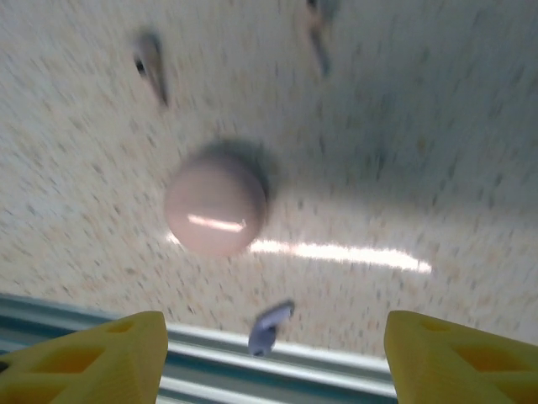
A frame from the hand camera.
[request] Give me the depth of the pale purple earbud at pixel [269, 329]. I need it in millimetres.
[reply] about 176 mm
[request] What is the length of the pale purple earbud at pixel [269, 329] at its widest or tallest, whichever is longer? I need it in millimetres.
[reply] about 31 mm
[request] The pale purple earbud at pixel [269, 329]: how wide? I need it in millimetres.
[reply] about 13 mm
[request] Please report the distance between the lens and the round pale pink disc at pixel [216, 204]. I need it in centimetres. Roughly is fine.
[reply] about 14 cm
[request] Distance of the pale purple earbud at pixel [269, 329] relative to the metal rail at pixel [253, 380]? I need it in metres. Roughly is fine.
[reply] about 0.04 m
